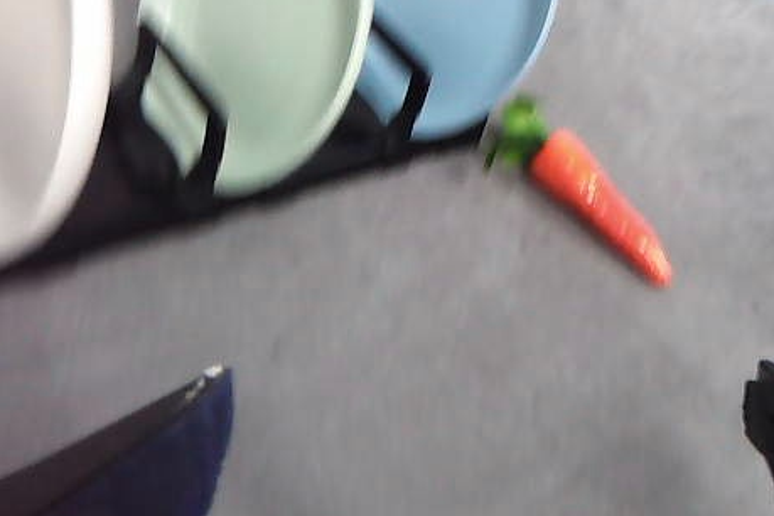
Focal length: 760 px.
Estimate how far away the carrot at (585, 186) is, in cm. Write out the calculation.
Real span ≈ 14.8 cm
Endpoints: (503, 127), (659, 239)
Span in pixels = sqrt((659 - 503)^2 + (239 - 127)^2) = 192 px
Distance from the camera = focal length * real span / span in pixels = 760 * 14.8 / 192 = 58.6 cm
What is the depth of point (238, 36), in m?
0.494
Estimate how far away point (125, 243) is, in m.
0.447
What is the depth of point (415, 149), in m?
0.575
